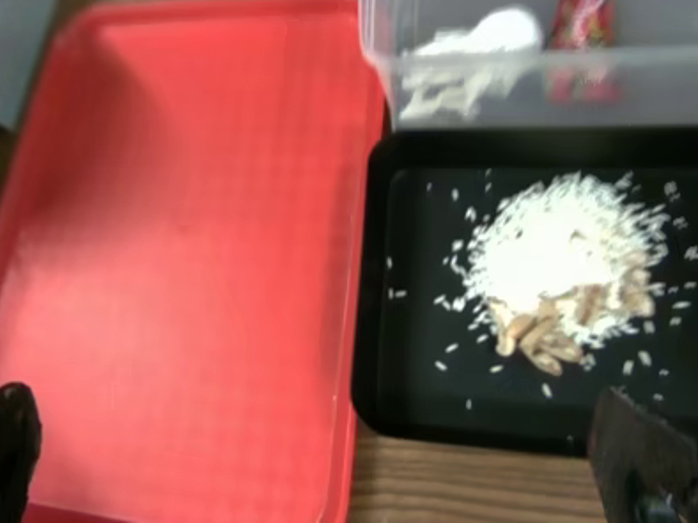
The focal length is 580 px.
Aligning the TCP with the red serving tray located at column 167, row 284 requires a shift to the left.
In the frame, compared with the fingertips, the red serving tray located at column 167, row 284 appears higher.
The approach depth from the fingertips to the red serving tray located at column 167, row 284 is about 10.9 inches.
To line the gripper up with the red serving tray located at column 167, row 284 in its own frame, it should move 4.2 inches left and 6.0 inches down.
